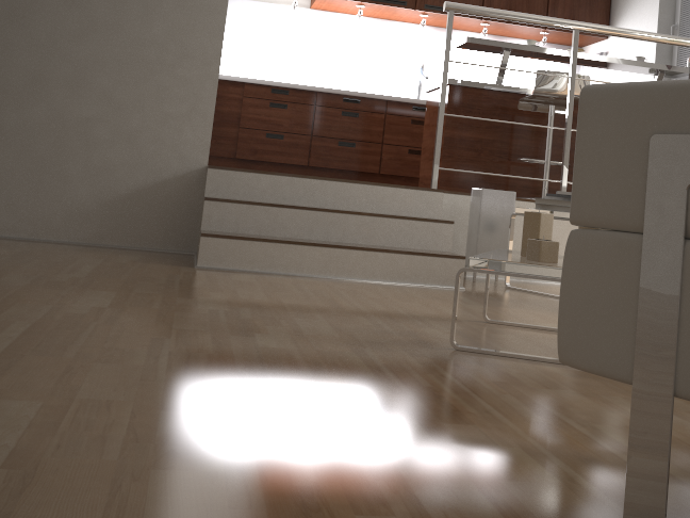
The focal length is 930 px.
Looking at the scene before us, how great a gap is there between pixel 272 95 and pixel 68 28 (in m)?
3.22

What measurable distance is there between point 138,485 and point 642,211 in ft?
2.38

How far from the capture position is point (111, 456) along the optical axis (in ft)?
4.51

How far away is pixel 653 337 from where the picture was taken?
1163mm

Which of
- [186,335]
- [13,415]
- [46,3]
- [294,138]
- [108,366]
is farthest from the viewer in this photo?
[294,138]

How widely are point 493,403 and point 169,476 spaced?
821mm

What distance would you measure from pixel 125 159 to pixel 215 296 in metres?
1.83

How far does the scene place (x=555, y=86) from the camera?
584cm

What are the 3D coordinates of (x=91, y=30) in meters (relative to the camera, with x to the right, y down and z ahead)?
(-1.29, -1.16, 4.73)

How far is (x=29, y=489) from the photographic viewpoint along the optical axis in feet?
4.00

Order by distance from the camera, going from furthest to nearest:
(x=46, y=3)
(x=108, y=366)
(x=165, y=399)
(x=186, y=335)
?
(x=46, y=3), (x=186, y=335), (x=108, y=366), (x=165, y=399)

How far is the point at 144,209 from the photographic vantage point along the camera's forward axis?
4.85 meters

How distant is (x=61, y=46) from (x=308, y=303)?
2275 mm

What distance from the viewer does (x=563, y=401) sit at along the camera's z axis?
6.64 ft

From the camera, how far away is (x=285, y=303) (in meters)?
3.24

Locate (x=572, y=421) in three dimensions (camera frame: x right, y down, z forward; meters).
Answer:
(0.44, 0.31, 1.84)

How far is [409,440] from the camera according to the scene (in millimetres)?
1594

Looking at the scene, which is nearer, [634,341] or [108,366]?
[634,341]

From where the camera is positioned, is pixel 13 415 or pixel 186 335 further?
pixel 186 335

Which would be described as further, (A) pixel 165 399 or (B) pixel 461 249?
(B) pixel 461 249

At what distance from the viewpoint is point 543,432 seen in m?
1.73

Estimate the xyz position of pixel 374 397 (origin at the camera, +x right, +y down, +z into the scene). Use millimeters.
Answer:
(60, 264, 1901)

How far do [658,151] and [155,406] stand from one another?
3.15 ft
